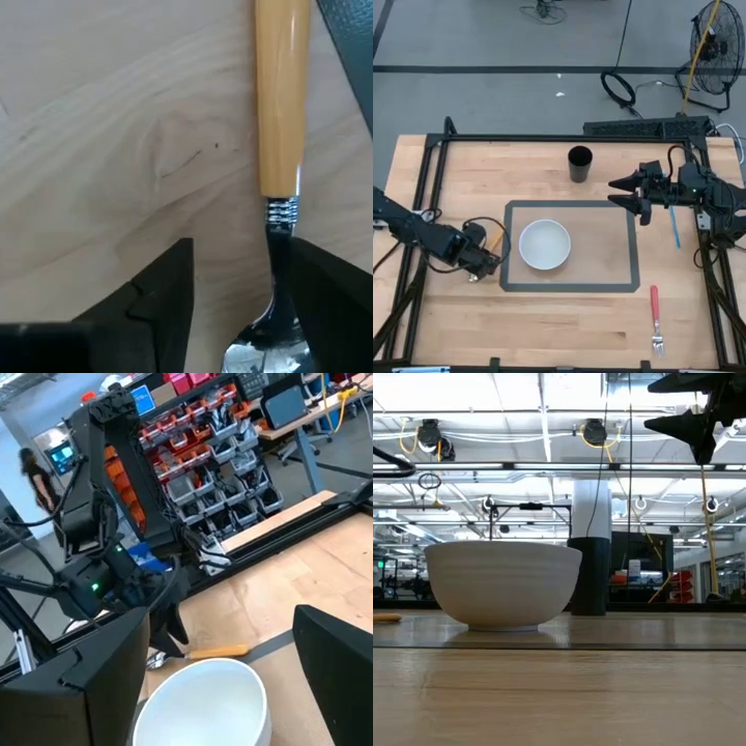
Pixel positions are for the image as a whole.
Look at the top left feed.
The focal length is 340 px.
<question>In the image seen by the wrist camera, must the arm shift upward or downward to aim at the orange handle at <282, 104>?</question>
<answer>up</answer>
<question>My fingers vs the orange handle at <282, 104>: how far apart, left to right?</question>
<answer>right by 11 mm</answer>
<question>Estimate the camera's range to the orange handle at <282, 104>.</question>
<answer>95 mm</answer>
